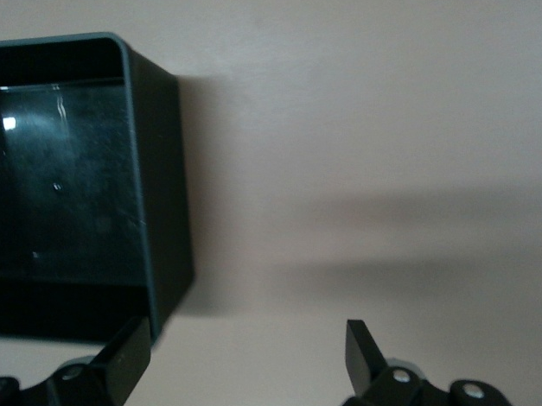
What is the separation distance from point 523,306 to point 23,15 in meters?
0.56

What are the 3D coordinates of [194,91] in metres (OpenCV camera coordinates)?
(-0.073, -0.107, 0.322)

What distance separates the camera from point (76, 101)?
0.34m

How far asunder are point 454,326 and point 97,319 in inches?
13.07

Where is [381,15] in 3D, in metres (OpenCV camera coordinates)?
(0.095, -0.160, 0.284)

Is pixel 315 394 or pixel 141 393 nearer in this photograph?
pixel 315 394

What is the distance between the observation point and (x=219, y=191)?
0.34 meters

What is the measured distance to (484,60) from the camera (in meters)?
0.28

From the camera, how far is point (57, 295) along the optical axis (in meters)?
0.34

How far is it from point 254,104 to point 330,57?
80 mm

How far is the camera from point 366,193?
312 mm

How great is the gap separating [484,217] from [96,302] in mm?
373

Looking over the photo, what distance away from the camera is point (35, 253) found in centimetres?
37.1

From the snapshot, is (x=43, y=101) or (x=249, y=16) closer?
(x=249, y=16)

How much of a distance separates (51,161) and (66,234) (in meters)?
0.08

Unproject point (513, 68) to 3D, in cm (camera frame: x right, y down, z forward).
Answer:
(20.1, -11.2, 27.4)

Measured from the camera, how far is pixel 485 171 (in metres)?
0.29

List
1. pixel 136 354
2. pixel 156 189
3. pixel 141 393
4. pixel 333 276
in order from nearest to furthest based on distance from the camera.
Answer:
pixel 136 354 → pixel 156 189 → pixel 333 276 → pixel 141 393

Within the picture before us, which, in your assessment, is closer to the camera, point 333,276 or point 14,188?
point 333,276

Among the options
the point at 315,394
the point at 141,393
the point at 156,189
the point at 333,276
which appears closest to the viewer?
the point at 156,189

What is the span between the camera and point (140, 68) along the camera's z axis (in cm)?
24.3

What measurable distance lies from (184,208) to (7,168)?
8.03 inches

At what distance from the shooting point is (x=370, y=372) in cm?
11.2
